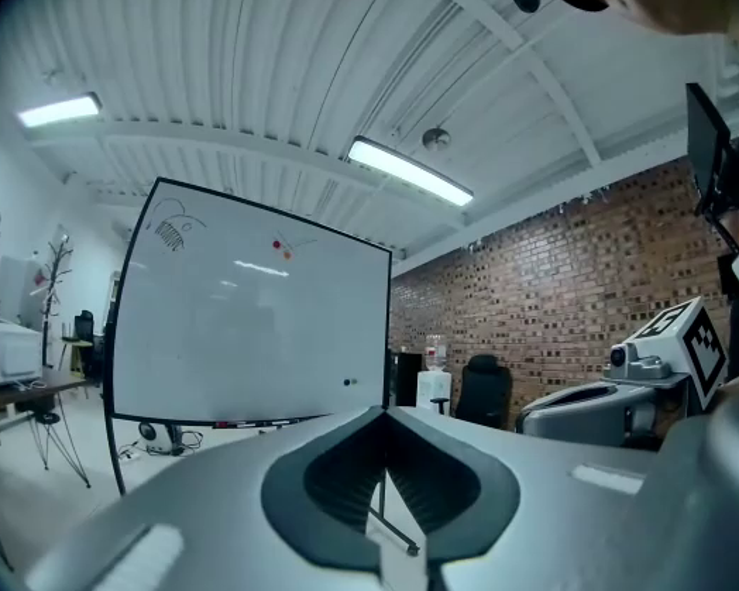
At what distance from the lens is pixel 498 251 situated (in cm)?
213.5

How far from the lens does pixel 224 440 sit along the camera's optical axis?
178.6cm

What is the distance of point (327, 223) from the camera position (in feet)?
10.60

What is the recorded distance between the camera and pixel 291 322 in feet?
2.84

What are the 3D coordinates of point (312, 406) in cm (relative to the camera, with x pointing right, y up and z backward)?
(-25.4, -48.2, -85.0)

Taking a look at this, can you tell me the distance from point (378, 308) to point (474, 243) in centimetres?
198.3

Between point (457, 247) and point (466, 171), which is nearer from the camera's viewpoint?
point (466, 171)

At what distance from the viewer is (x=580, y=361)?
3.925ft

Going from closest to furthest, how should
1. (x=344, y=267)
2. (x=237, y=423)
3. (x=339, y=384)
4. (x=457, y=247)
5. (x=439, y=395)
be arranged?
(x=237, y=423) < (x=339, y=384) < (x=344, y=267) < (x=439, y=395) < (x=457, y=247)

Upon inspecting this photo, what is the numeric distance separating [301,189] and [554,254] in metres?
2.87

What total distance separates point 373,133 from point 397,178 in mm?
653

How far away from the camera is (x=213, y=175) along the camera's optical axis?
2094 mm

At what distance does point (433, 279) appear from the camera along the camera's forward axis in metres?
3.09

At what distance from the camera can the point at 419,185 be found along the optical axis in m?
1.71

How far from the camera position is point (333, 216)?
119.33 inches

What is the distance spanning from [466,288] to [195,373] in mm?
2634

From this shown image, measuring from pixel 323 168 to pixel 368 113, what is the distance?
27.16 inches

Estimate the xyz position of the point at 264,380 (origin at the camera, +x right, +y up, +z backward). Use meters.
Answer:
(-0.416, -0.327, -0.763)

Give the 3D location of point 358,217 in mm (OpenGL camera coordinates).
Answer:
(-153, 1075, -2876)

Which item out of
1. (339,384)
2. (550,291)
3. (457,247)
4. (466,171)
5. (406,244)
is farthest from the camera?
(406,244)

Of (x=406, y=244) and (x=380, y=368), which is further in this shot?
(x=406, y=244)

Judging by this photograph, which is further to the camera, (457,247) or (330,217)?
(330,217)

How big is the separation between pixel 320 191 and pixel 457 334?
2.47 metres
